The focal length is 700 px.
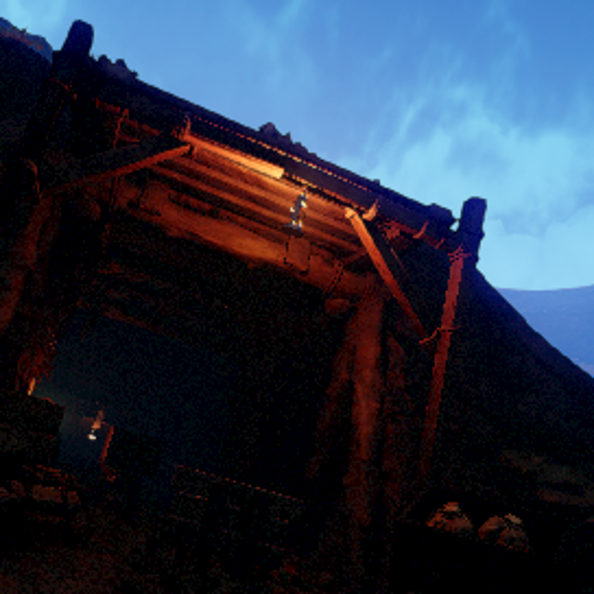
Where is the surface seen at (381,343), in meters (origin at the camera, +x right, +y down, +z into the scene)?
(1.16, 0.71, 9.86)

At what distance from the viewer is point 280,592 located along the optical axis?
6.45m

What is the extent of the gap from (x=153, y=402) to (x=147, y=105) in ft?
56.5

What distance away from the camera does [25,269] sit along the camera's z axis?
8209mm

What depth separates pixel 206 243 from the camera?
9.86 metres

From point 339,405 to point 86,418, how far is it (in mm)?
17678

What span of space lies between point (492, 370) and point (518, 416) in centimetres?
92

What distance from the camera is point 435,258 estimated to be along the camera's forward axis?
1326cm

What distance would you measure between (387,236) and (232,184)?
2.08m

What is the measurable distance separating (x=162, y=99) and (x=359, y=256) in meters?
3.56

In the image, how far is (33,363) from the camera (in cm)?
1065

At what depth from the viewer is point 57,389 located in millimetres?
21880

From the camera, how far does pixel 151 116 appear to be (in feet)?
24.6

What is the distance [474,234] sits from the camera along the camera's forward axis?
27.7 ft

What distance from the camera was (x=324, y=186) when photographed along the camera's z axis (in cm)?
795

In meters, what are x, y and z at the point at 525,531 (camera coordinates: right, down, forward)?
(2.26, 2.34, 6.73)

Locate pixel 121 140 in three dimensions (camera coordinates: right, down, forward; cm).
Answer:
(-216, -182, 889)
